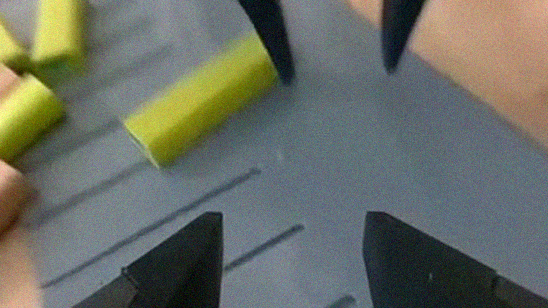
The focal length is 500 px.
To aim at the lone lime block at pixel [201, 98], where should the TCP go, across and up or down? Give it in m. To center the lone lime block at pixel [201, 98] on the tool axis, the gripper moves 0.034 meters left and 0.000 meters up.
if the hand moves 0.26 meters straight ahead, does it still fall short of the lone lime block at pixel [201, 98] No
